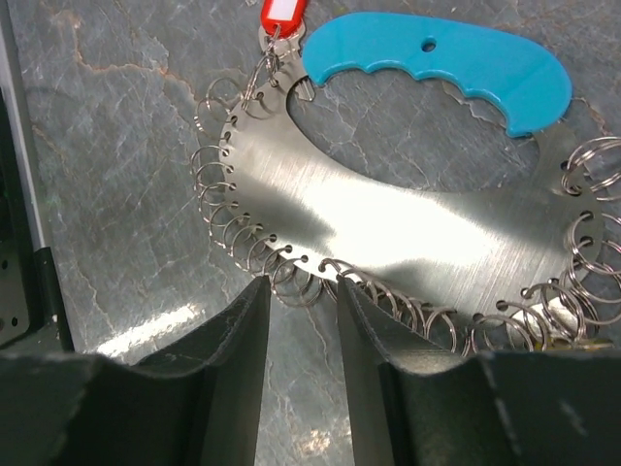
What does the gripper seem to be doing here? Reaching toward a ring-type key holder
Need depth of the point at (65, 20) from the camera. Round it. 11 inches
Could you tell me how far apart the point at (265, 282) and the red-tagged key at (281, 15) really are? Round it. 5 inches
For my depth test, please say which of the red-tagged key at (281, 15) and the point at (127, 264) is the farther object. the point at (127, 264)
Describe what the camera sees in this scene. A curved, shiny plate with a blue grip lies on a dark grey, stone-like surface, with many rings threaded through holes along its edge. A red tag hangs near one end of it. Two dark gripper fingers reach in from the bottom, and part of a black object with a pale edge shows at the left.
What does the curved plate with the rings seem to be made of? Metal, likely steel
